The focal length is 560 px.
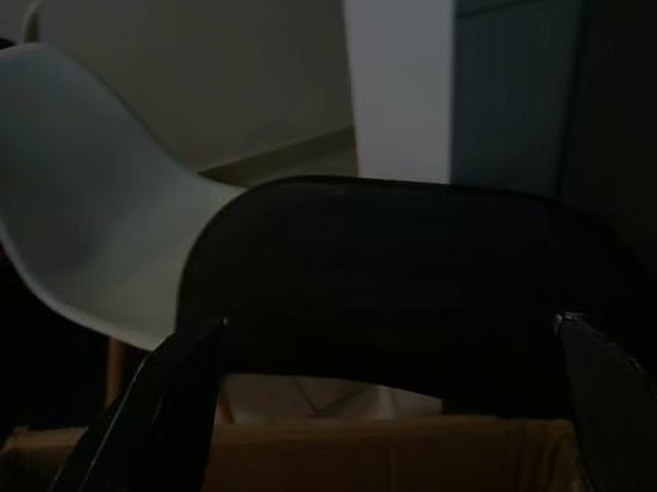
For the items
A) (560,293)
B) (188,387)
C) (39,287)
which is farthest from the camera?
(39,287)

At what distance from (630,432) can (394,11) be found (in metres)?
0.39

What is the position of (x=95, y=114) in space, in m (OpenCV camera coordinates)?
(-0.387, -0.219, 0.948)

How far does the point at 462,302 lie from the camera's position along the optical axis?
417mm

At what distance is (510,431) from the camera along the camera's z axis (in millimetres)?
400

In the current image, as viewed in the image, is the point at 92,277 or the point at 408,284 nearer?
the point at 408,284

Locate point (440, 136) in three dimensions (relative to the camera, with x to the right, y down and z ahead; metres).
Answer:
(0.085, -0.082, 0.417)

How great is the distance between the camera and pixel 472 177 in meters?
0.44

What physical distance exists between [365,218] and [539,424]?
0.20 m

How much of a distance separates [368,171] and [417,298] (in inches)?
6.06

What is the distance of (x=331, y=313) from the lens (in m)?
0.46

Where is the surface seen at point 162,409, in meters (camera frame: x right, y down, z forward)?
(-0.023, 0.022, 0.077)

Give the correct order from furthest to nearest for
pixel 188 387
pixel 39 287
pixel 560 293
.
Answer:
pixel 39 287
pixel 560 293
pixel 188 387

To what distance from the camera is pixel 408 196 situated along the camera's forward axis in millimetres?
431

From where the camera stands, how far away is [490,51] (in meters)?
0.39

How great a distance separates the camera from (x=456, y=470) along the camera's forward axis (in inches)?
16.70

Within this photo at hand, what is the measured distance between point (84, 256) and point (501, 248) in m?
0.71

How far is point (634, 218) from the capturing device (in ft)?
1.34

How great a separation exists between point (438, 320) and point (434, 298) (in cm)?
1.7

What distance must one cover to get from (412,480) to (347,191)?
0.23 m

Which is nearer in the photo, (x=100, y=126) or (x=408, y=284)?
(x=408, y=284)

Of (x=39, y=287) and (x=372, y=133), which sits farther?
(x=39, y=287)

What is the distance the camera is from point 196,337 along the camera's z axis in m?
0.09
